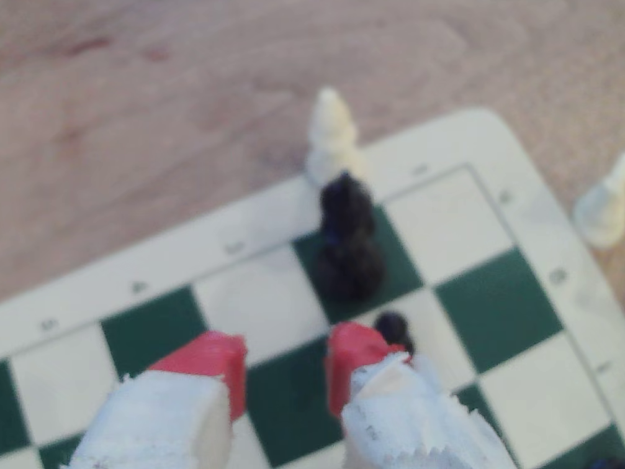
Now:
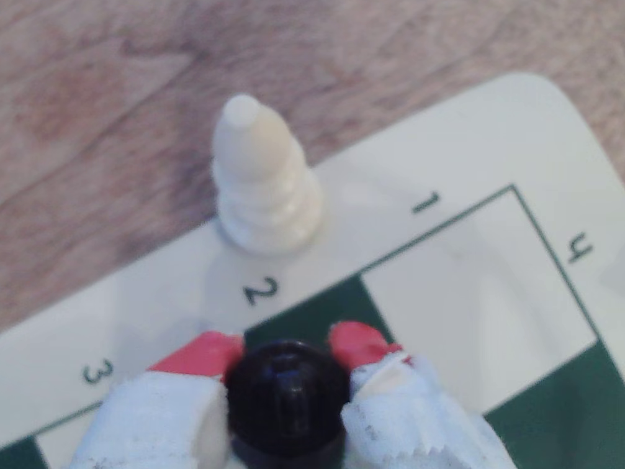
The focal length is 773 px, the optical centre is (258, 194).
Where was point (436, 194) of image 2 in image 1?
[425, 167]
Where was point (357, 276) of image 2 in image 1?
[381, 206]
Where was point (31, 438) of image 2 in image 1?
[190, 286]
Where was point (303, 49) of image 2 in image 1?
[357, 92]
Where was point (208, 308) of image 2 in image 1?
[300, 215]
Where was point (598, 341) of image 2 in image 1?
[515, 244]
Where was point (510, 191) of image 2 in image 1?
[466, 166]
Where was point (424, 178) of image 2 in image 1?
[419, 158]
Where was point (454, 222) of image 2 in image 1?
[434, 181]
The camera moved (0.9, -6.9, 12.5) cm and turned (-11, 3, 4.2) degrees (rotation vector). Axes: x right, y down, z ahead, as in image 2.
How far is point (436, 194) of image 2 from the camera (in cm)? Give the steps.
In image 1: (425, 167)
Lens distortion: small
Corrected for the turn = (425, 167) rotated by (11, -3, -4.2) degrees = (379, 6)
Shift in y = 6 − 194 = -188 px
Pixels from centre = 6 − 194 = -188 px
Depth = (focal length × move down − pixels from centre × move ahead) ÷ shift = (773 × (-6.9) − (-188) × 12.5) ÷ (-188) = (-5333.7 − (-2350)) ÷ (-188) = -2983.7 ÷ (-188) = 15.9 cm
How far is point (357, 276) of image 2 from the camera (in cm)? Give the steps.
In image 1: (381, 206)
Lens distortion: small
Corrected for the turn = (381, 206) rotated by (11, -3, -4.2) degrees = (336, 49)
Shift in y = 49 − 276 = -227 px
Pixels from centre = 49 − 194 = -145 px
Depth = (focal length × move down − pixels from centre × move ahead) ÷ shift = (773 × (-6.9) − (-145) × 12.5) ÷ (-227) = (-5333.7 − (-1812.5)) ÷ (-227) = -3521.2 ÷ (-227) = 15.5 cm
